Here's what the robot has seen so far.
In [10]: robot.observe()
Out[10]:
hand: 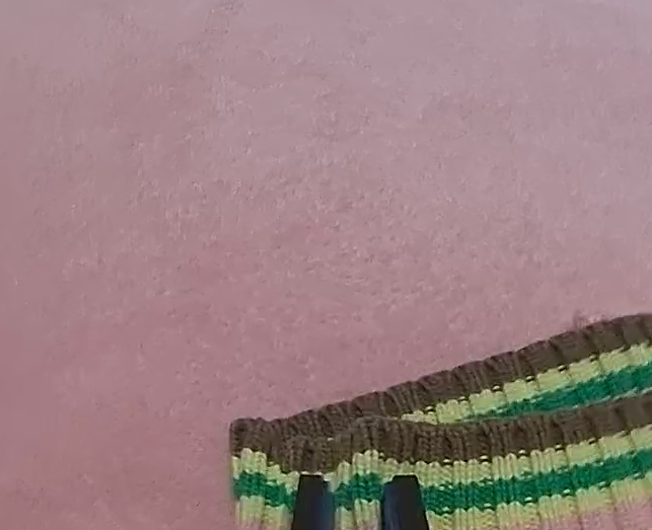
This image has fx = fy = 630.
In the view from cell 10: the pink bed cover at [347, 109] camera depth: 9.0 inches
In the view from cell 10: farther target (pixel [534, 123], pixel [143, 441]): pixel [534, 123]
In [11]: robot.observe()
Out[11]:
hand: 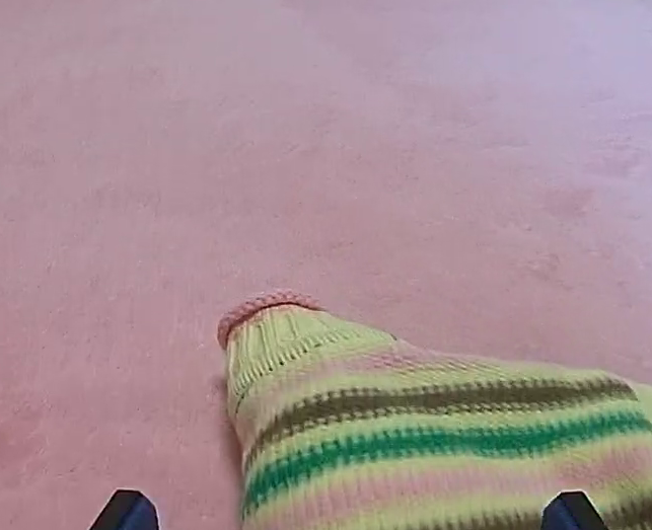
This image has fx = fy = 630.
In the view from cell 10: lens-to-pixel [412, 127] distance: 8.7 inches
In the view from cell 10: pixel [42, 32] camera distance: 11.5 inches
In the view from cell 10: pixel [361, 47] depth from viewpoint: 10.2 inches
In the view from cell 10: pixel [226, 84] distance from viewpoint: 9.6 inches
